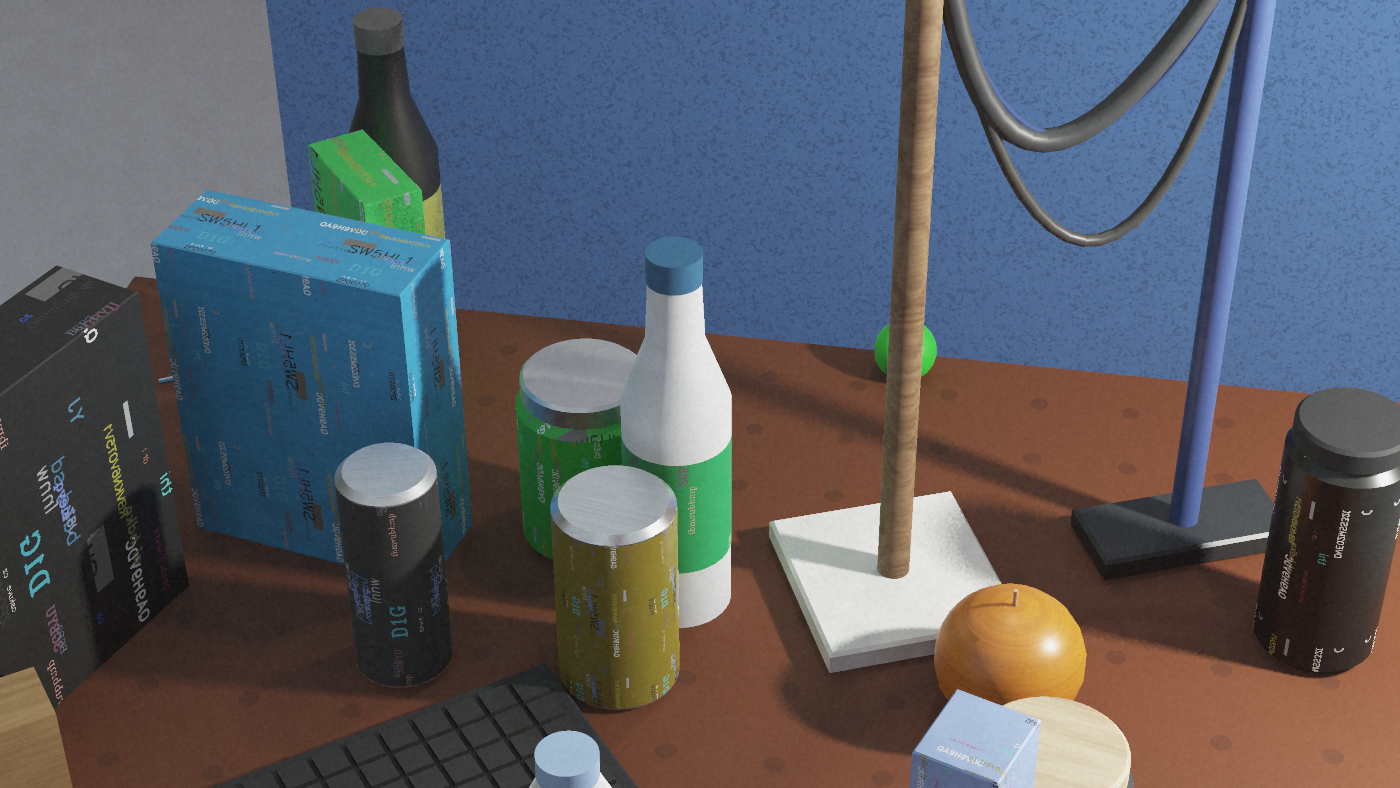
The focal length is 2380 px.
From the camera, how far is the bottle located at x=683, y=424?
1.25 meters

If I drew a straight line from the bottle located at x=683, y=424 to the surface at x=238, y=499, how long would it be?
0.29 meters

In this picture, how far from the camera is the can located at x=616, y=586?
1.23 meters

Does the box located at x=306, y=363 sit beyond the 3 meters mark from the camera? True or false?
false

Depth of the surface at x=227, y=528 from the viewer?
1.40 meters

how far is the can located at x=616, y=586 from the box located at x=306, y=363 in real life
0.22 meters

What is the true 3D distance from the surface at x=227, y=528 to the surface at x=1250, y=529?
0.60 meters

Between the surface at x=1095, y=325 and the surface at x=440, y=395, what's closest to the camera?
the surface at x=440, y=395

